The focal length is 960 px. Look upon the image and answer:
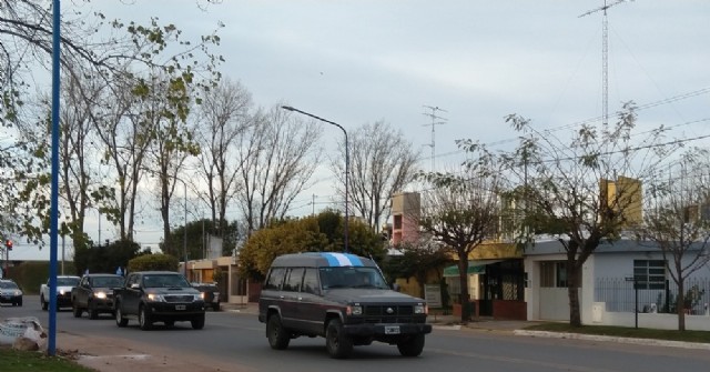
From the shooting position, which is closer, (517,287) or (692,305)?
(692,305)

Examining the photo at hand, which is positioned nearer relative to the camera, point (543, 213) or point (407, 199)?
point (543, 213)

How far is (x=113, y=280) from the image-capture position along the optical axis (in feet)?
128

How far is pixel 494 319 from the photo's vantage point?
132ft

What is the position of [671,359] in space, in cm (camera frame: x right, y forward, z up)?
(697, 2120, -381)

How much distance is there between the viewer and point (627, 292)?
35.0m

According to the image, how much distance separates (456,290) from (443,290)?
1.01 m

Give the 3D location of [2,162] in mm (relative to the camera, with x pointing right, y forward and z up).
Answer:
(-5853, 16016, 387)

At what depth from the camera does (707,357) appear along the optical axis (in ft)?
72.5

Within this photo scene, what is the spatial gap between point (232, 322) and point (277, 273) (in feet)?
48.1

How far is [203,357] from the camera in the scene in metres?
20.6

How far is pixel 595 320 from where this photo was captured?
114 feet

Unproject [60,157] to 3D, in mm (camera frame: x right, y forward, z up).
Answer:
(-5057, 16547, 495)

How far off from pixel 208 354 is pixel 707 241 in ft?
60.7

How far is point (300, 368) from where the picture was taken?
1800 cm

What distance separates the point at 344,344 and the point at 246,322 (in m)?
18.1

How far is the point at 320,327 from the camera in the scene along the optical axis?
20.0m

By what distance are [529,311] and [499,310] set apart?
95.5 inches

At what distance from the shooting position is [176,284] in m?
31.0

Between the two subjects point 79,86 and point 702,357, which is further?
point 702,357

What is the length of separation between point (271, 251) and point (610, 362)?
32.4m

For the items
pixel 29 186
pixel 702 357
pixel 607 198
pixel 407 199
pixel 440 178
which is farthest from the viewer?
pixel 407 199

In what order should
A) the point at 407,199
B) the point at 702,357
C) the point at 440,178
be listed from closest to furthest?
1. the point at 702,357
2. the point at 440,178
3. the point at 407,199
